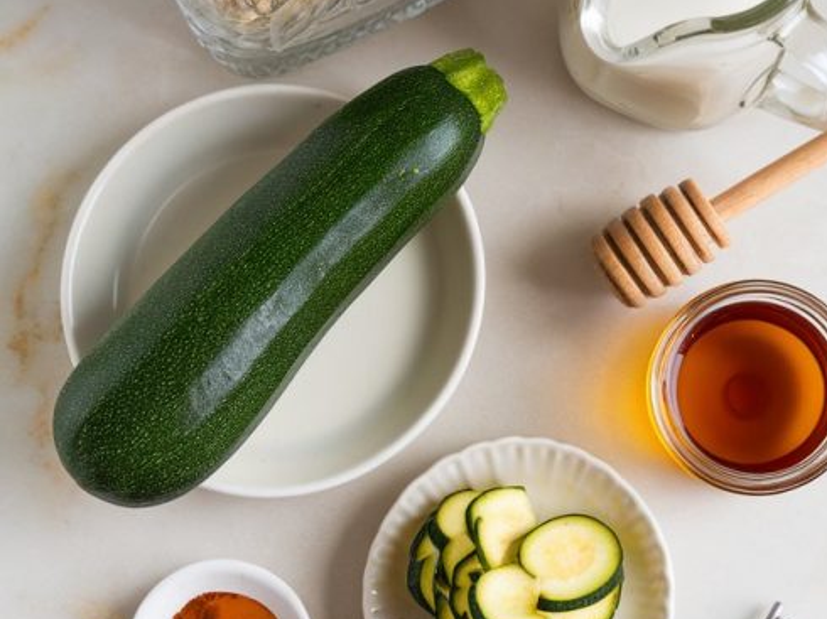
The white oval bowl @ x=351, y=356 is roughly 0.141 m across.
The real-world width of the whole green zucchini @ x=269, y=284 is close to 0.049 m.
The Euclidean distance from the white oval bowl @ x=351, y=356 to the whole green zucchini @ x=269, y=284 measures 0.066 m.
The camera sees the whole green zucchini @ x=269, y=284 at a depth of 0.649 m.
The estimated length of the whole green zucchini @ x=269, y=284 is 0.187 m.
